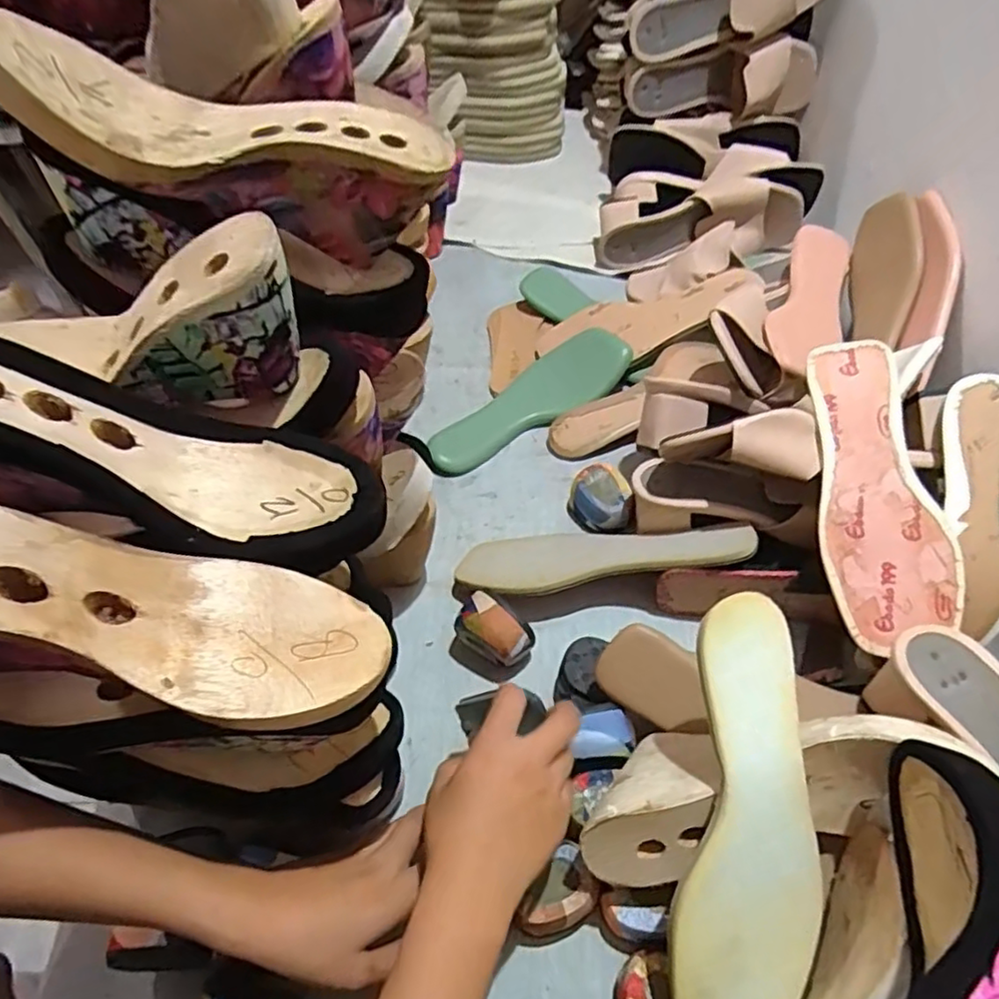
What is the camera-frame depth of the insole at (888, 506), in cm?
47.6
